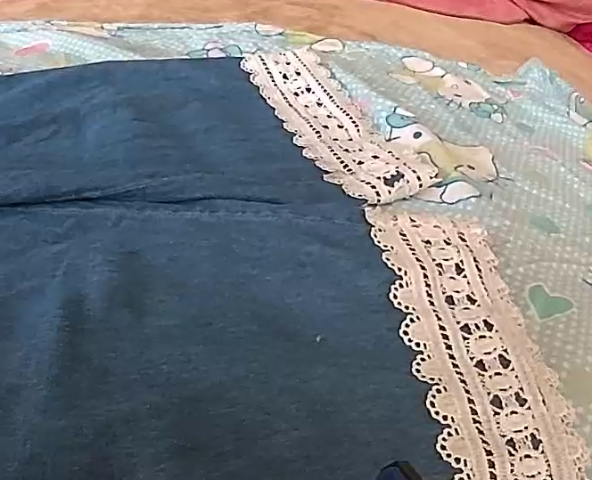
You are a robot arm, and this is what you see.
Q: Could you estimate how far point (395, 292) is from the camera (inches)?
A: roughly 9.7in
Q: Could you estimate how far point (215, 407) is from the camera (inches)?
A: roughly 7.2in
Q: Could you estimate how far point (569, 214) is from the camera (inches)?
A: roughly 14.5in
